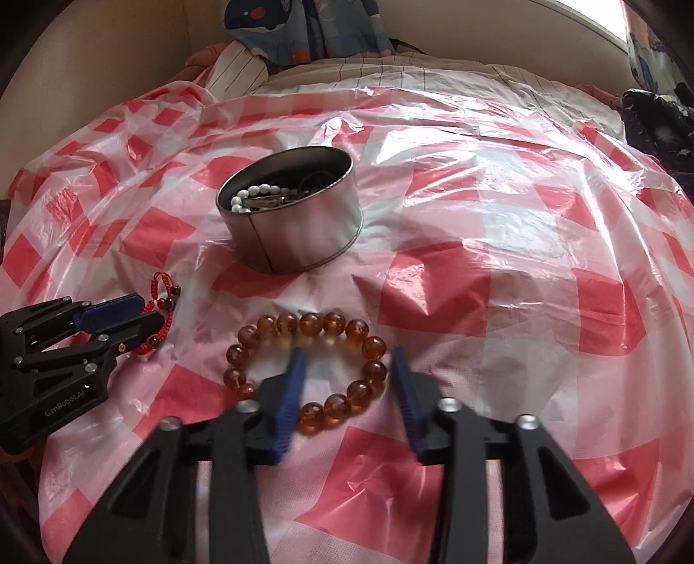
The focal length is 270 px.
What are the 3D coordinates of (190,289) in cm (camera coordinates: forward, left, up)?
(15.6, 10.4, 0.2)

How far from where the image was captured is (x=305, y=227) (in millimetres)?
149

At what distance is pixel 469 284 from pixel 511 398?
58 millimetres

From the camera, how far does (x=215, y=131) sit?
0.388 metres

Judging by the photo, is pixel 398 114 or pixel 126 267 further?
pixel 398 114

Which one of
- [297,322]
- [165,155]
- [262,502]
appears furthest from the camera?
[165,155]

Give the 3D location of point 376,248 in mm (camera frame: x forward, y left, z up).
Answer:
(164, -18, 26)

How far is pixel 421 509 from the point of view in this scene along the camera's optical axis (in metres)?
0.076

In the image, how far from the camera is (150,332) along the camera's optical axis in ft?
0.417

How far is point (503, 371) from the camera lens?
10.1cm

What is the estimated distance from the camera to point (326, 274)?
15.5 cm

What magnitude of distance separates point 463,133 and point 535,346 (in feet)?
0.889

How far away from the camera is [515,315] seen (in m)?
0.110

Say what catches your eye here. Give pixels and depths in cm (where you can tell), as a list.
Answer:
- striped bed cover [411,73]: 46.8 cm
- amber bead bracelet [307,368]

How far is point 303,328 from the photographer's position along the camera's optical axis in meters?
0.127

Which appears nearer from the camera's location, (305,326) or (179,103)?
(305,326)

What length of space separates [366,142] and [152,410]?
30.3 cm

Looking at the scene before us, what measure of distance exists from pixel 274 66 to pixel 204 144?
22.44 inches
